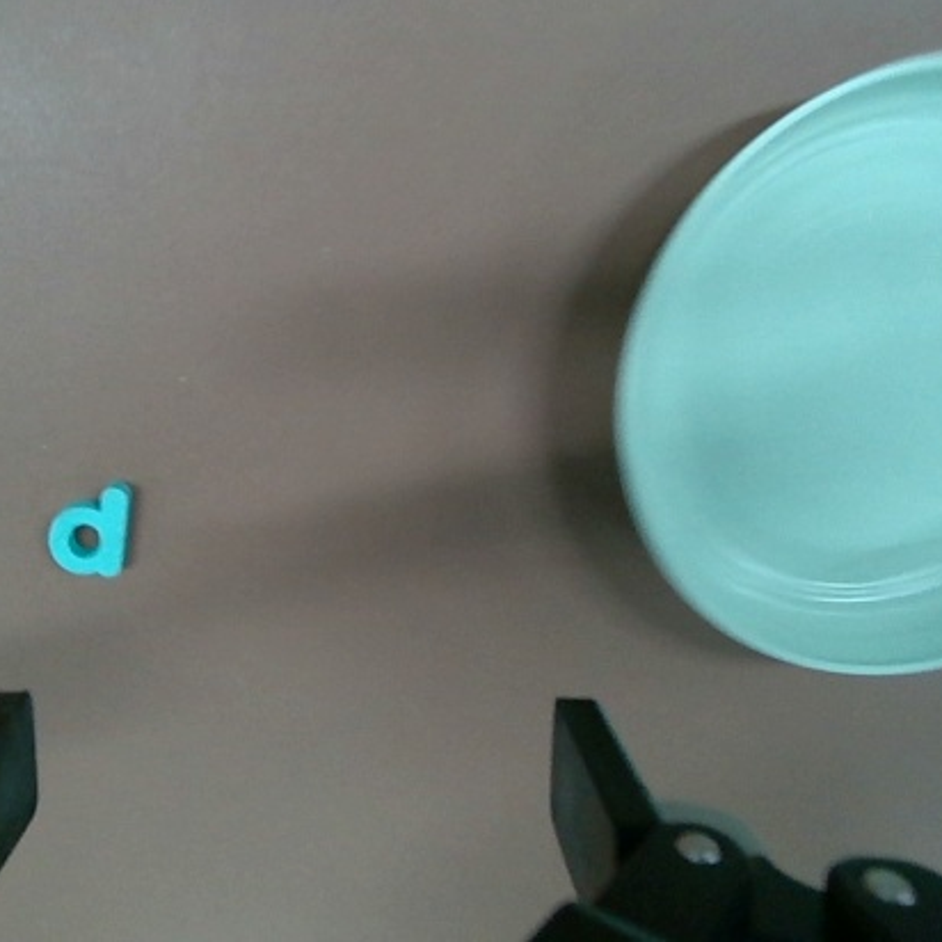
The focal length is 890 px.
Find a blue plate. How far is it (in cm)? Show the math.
Pixel: (849, 421)
Edges: (850, 83), (850, 671)
Size in pixels = 671 - 83 = 588 px
Physical size: about 19.2 cm
Distance from the camera = focal length * physical size / size in pixels = 890 * 19.2 / 588 = 29.1 cm
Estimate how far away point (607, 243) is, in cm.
28.6
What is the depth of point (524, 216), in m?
0.282
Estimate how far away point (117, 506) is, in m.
0.290
